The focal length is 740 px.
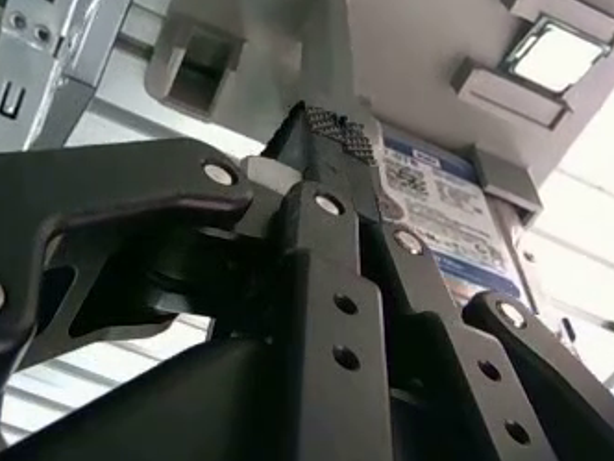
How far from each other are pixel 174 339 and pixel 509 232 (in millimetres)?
230

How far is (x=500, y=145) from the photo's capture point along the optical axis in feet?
1.275

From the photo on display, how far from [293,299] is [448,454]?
2.6 centimetres

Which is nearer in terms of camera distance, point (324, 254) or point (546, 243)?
point (324, 254)

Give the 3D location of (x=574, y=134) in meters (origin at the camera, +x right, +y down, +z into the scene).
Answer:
(0.139, -0.050, 0.387)

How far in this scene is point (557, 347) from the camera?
0.116 meters

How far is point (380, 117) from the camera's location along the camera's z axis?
0.380 m

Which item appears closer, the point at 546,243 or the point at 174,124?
the point at 174,124

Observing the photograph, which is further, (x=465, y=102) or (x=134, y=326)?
(x=465, y=102)

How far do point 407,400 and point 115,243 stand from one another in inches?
1.71

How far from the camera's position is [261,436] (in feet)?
0.252

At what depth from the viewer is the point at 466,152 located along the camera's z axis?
391 millimetres

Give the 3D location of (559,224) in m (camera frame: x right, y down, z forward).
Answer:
(0.145, -0.004, 0.429)

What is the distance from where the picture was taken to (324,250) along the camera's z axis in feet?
0.354

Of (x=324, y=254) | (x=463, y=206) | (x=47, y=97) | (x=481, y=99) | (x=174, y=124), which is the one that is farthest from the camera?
(x=174, y=124)

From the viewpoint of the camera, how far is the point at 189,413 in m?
0.076

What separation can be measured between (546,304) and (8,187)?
0.854 ft

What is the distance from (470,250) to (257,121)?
0.135m

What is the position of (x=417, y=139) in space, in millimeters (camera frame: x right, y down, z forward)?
(57, -47, 382)

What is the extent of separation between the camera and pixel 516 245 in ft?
1.103

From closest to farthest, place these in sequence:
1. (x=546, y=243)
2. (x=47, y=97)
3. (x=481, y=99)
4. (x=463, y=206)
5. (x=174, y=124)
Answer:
(x=47, y=97), (x=463, y=206), (x=481, y=99), (x=174, y=124), (x=546, y=243)

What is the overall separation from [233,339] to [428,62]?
11.71 inches

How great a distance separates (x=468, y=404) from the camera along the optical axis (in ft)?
0.289
